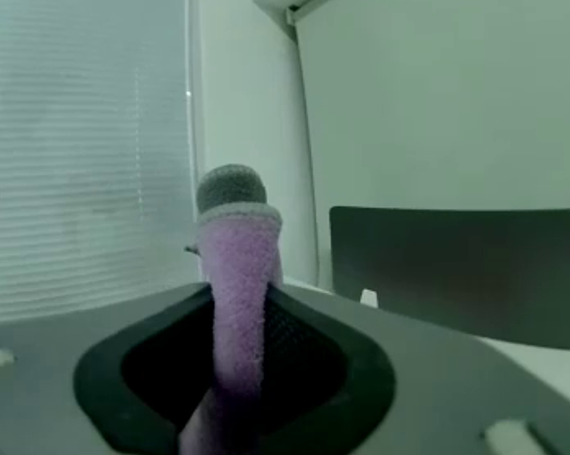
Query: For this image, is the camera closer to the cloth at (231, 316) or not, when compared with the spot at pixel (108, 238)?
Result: yes
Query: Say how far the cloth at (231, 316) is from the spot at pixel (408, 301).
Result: approximately 57.0 centimeters
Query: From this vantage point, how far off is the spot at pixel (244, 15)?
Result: approximately 69.8 centimeters
